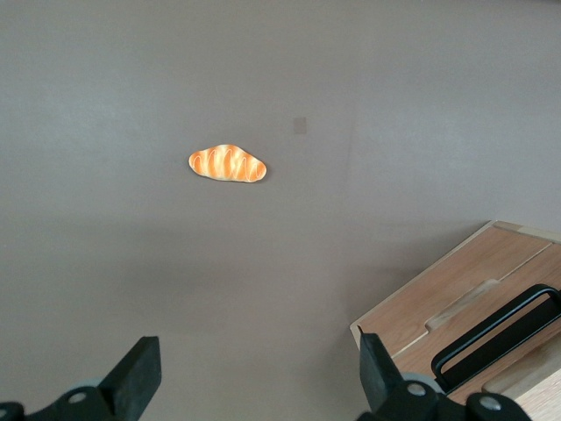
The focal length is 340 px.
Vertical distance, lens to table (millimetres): 626
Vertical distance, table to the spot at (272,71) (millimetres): 0
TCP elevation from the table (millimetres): 471
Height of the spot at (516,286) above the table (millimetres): 195
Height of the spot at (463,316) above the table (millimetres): 186
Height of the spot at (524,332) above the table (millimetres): 261
